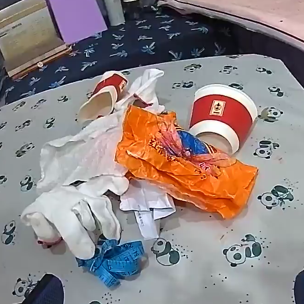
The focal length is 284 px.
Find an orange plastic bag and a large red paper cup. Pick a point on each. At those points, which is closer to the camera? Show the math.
Orange plastic bag: pixel (185, 162), depth ≈ 27.5 cm
Large red paper cup: pixel (222, 115), depth ≈ 31.6 cm
Comparison: 27.5 < 31.6
Answer: orange plastic bag
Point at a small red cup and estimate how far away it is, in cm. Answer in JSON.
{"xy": [104, 94], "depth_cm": 36.7}
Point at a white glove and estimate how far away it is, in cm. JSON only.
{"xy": [69, 213], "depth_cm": 26.8}
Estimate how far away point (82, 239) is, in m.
0.249
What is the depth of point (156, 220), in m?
0.282
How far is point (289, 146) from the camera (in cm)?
32.8
